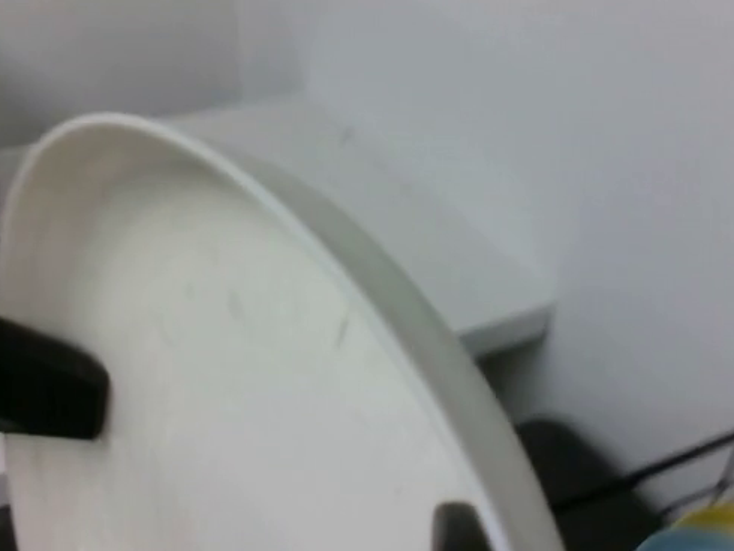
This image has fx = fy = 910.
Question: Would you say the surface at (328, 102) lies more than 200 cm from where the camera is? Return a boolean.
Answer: false

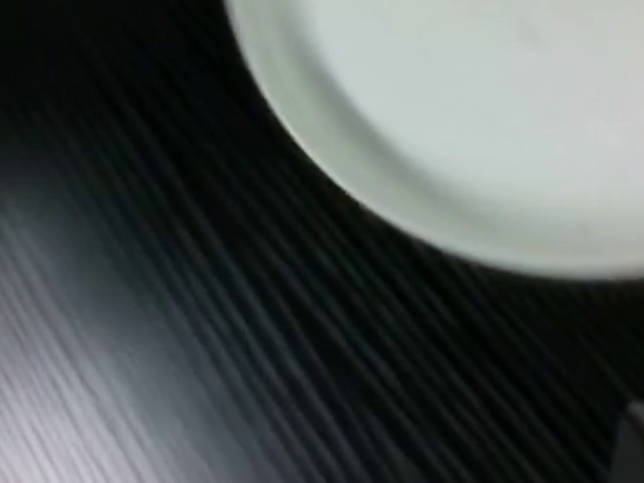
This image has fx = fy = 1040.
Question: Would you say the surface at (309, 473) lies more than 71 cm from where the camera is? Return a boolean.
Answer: false

